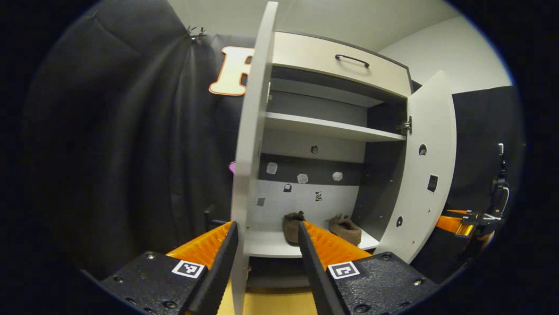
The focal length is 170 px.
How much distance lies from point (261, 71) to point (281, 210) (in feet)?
2.113

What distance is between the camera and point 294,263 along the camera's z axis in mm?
592

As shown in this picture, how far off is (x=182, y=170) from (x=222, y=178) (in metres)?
0.210

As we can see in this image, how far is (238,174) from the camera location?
144 millimetres

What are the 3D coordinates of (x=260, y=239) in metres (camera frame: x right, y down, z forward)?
(-0.064, 0.326, 0.527)

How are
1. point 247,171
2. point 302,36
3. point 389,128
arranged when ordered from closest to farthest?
1. point 247,171
2. point 302,36
3. point 389,128

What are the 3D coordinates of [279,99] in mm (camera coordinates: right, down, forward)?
(0, -255, 628)

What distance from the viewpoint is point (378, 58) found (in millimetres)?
410

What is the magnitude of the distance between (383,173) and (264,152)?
47.0cm

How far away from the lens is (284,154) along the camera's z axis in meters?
0.659

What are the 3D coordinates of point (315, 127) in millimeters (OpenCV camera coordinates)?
(108, -99, 493)

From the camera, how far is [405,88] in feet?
1.403

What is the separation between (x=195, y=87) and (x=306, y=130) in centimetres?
58.7

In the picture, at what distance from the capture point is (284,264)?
0.581 meters

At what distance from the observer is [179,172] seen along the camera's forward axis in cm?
70.7

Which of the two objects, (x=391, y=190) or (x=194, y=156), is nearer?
(x=391, y=190)

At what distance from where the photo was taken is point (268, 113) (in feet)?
1.365

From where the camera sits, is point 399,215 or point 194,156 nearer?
point 399,215

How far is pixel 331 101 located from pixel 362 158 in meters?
0.315

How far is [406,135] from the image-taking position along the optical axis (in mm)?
446

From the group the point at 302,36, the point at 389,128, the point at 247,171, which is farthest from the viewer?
the point at 389,128

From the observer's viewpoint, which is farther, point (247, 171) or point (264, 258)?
point (264, 258)

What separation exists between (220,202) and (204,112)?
489 mm
